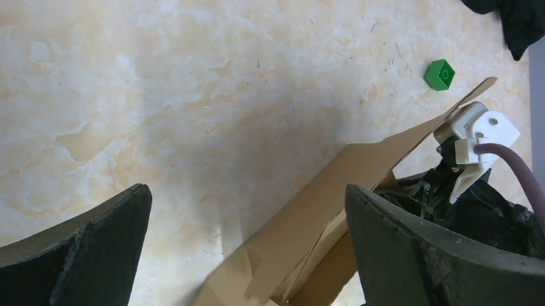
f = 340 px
remaining fingertip advance to the small green cube at pixel (438, 78)	30.0 cm
measured fingertip distance to the box at pixel (281, 256)	16.7 cm
side offset from the jaws to the small green cube at pixel (438, 78)	right 26.8 cm
